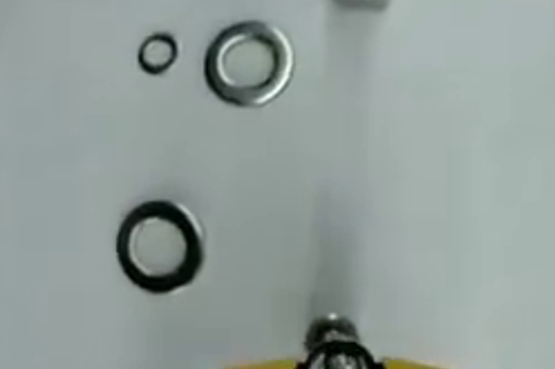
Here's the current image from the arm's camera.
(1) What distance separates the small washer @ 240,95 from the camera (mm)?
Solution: ~187 millimetres
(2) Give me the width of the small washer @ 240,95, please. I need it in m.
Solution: ~0.036 metres
